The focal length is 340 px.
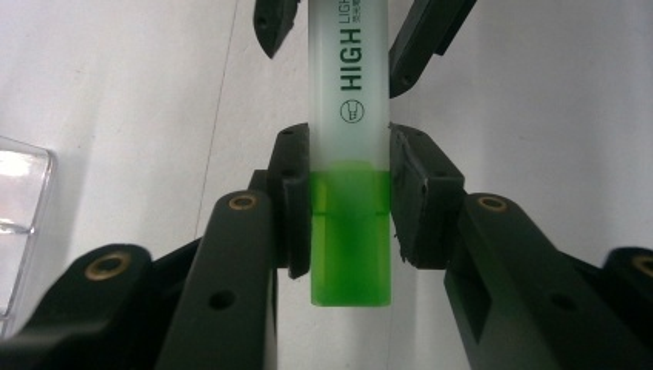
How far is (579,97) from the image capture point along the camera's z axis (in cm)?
14.1

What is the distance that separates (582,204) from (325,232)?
0.369 ft

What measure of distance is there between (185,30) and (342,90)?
13.3 centimetres

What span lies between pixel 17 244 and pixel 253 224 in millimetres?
169

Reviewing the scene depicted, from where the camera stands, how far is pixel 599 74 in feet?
0.464

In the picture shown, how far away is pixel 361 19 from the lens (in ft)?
0.297

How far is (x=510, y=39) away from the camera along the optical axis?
0.150 metres

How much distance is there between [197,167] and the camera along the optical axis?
0.532 feet

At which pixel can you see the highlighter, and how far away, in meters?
[350,108], 0.089 meters

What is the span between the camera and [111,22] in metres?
0.187

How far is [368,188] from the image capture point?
89 millimetres

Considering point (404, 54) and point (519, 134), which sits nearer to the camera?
point (404, 54)

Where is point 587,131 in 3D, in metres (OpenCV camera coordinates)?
(0.109, -0.022, 0.138)

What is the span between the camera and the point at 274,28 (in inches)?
4.04

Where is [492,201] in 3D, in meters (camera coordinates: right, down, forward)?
(0.040, 0.004, 0.081)

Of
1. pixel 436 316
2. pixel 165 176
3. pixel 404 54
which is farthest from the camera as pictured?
pixel 165 176

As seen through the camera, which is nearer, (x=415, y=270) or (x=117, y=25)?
(x=415, y=270)

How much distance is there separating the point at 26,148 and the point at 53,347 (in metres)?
0.186
